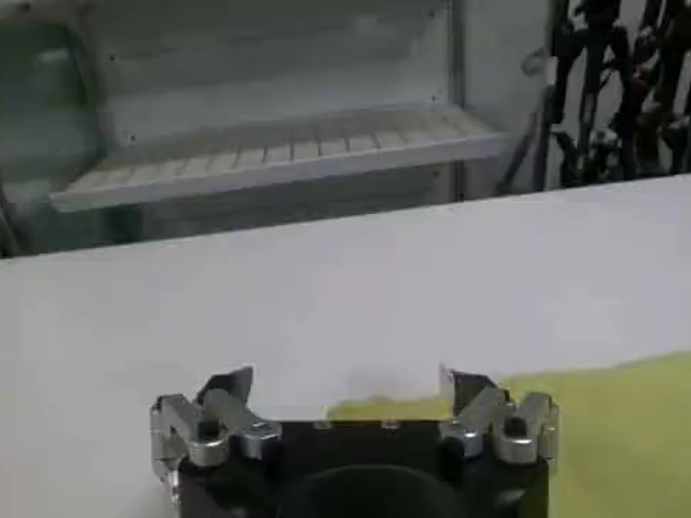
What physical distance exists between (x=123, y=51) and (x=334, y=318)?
1083 millimetres

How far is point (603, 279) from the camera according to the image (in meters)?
0.341

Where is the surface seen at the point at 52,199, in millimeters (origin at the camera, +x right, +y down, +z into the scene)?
(-573, -117, 874)

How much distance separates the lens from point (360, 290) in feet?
1.166

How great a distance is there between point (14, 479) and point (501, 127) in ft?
3.127

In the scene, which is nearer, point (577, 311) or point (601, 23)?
point (577, 311)

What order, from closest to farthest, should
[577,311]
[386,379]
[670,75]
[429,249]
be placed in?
[386,379]
[577,311]
[429,249]
[670,75]

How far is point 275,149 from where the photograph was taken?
98.5 cm

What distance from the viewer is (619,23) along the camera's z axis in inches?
37.44

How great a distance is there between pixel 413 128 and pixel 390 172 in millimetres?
238

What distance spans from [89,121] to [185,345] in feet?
3.360

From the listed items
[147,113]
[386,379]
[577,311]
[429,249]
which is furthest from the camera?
[147,113]

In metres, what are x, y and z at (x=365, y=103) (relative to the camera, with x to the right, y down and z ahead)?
(0.049, -0.404, 1.216)

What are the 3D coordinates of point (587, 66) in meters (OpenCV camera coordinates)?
(0.500, -0.398, 0.991)

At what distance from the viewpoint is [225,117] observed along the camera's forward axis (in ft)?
3.899

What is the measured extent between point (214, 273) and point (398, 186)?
37.16 inches

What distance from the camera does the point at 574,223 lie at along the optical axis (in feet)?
1.394

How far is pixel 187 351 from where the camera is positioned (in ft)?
1.000

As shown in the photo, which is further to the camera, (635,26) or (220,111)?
(220,111)

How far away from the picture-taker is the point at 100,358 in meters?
0.306

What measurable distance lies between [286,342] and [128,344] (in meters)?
0.114

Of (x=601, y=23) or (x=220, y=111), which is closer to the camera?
(x=601, y=23)

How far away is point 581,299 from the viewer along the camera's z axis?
0.321m
